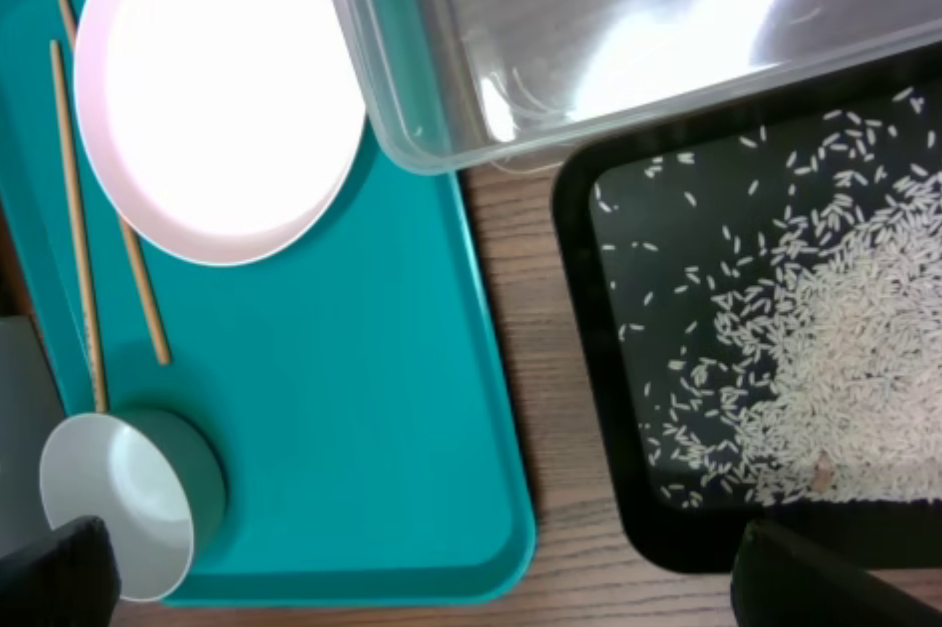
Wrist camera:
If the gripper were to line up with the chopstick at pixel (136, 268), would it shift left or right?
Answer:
Left.
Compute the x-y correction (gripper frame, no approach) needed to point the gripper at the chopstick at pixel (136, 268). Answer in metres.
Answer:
0.178 metres left, 0.067 metres down.
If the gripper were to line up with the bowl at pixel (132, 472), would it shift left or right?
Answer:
Left.
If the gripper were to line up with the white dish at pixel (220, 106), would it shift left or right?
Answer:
Left.
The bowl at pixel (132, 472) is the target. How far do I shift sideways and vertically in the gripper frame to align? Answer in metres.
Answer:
0.196 metres left, 0.204 metres down.
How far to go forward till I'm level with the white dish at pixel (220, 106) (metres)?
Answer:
0.298 metres.
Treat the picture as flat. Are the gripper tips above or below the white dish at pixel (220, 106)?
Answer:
Below.
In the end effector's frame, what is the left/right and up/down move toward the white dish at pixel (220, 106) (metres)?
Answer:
0.112 metres left, 0.029 metres up.
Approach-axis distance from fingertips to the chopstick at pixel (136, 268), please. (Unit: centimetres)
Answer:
30.2 centimetres.
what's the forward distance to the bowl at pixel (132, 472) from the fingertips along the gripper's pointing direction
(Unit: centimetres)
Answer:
27.8 centimetres.
